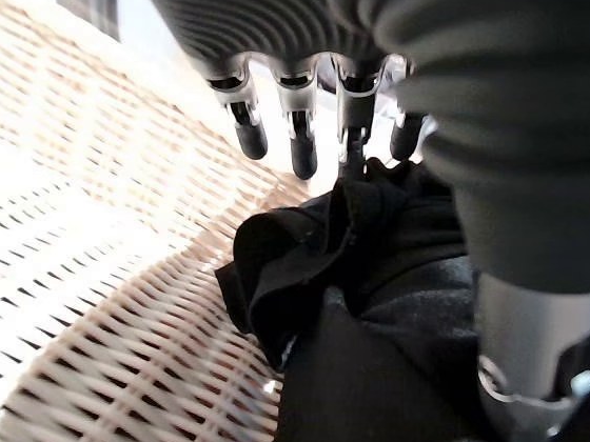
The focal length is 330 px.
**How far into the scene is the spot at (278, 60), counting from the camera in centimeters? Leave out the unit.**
9.5

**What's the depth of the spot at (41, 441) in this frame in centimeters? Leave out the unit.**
7.5

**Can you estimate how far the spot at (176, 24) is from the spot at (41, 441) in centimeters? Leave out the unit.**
10.4

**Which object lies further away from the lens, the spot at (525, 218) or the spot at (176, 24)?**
spot at (176, 24)

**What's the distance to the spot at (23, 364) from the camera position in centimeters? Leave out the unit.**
8.8

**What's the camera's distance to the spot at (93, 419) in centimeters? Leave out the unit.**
8.6

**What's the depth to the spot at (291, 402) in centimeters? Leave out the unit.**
8.7

